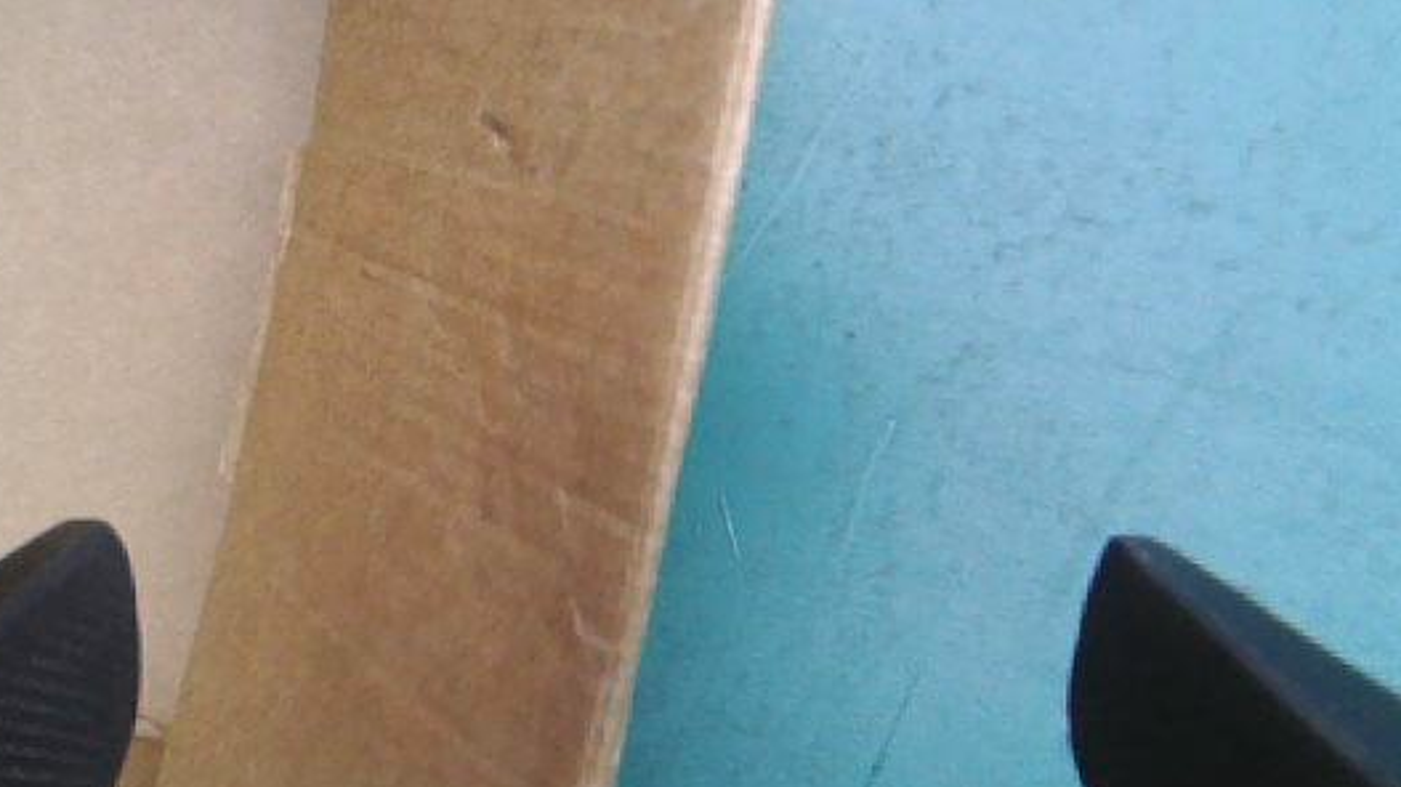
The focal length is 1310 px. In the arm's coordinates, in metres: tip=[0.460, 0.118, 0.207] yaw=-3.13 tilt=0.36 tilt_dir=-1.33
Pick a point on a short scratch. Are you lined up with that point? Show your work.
Short scratch: pixel (883, 751)
Going straight down, the gripper lands at: (616, 589)
Error right in the picture ~ 0.045 m
Error up in the picture ~ -0.060 m
Picture right, in the arm's axes = (cos(yaw), sin(yaw)) = (cos(-3.13), sin(-3.13)) = (-1.000, -0.012)
Picture up, in the arm's axes = (-sin(yaw), cos(yaw)) = (0.012, -1.000)
Move = error right * picture right + error up * picture up = 0.045 * (-1.000, -0.012) + (-0.060) * (0.012, -1.000) = (-0.046, 0.059) m
Target = tip + move = (0.460, 0.118) + (-0.046, 0.059) = (0.414, 0.177) m
Length of the move = sqrt((-0.046)**2 + 0.059**2) = 0.075 m
Lined up (within 0.02 m)? 0.075 >= 0.02, so no
